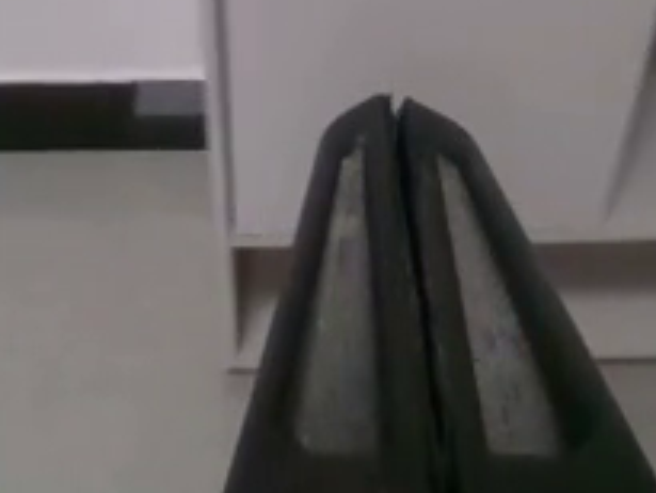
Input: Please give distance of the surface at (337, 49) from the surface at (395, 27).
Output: 1.3 in
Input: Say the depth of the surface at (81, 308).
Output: 30.8 in
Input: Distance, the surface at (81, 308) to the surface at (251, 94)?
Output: 11.5 in
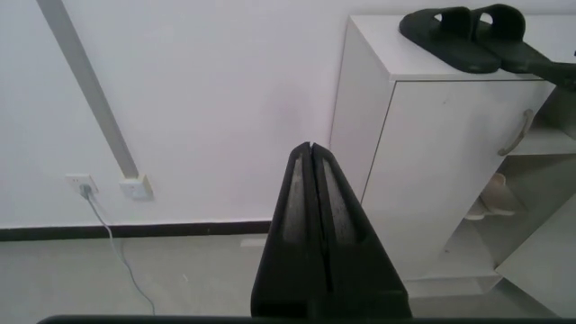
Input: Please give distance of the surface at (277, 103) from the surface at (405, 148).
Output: 13.1 in
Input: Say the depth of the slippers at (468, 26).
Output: 17.4 in
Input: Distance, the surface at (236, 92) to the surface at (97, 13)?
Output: 11.5 in
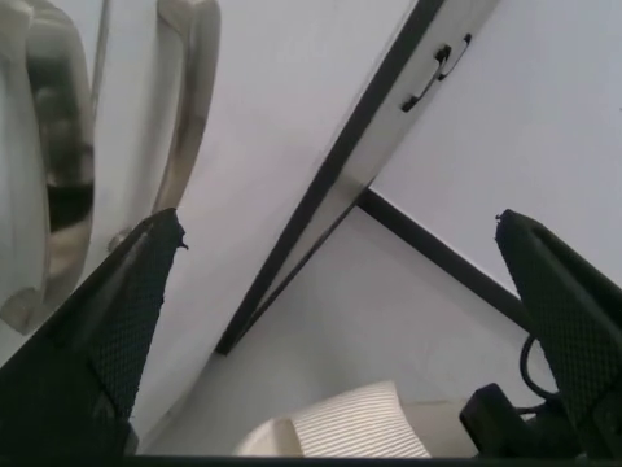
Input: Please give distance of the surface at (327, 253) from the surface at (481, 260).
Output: 19.5 in
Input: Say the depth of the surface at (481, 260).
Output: 52.3 in
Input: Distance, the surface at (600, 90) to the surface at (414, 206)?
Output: 22.1 in
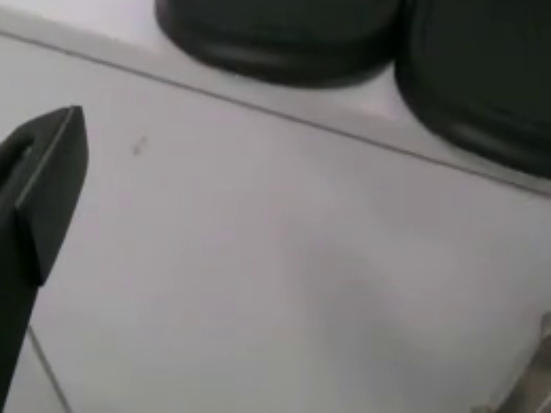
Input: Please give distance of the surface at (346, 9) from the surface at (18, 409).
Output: 32.3 in
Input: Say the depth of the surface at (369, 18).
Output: 9.4 in
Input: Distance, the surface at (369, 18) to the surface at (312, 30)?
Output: 0.8 in
